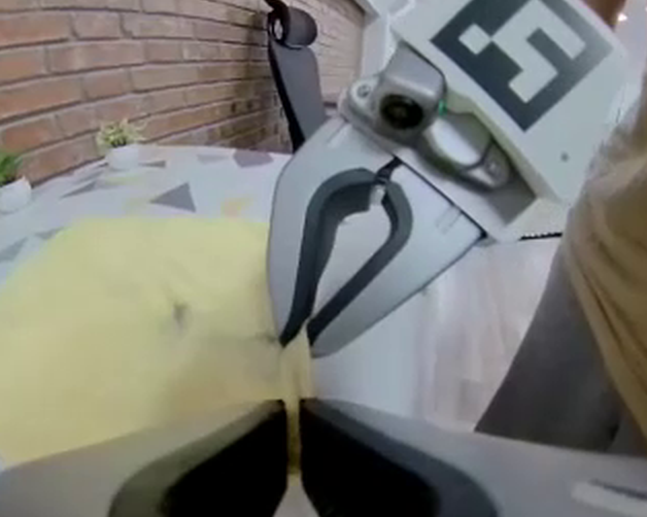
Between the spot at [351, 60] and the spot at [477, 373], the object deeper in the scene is the spot at [351, 60].
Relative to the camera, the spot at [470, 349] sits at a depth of 1.127 m.
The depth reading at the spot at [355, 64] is 2.204 m.
